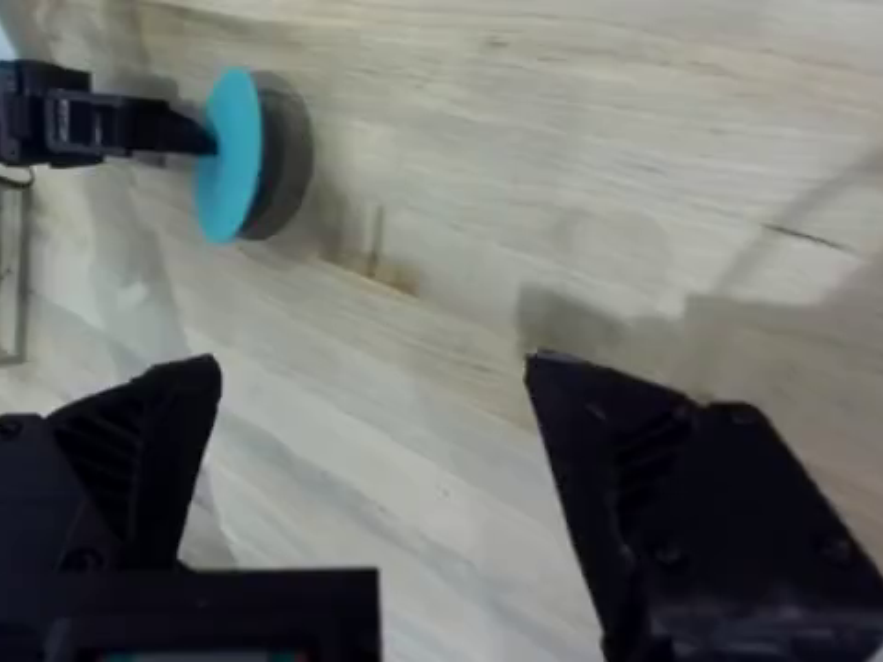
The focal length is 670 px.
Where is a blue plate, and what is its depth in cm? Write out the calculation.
Location: (227, 171)
Edges: (218, 242), (244, 68)
Apparent span = √((244 - 218)² + (242 - 68)²) = 176 px
True span ≈ 11.3 cm
Distance from the camera = focal length × true span / apparent span = 670 × 11.3 / 176 = 43.0 cm
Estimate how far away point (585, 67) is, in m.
0.333
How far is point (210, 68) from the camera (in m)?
0.483
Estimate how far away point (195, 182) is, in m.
0.496
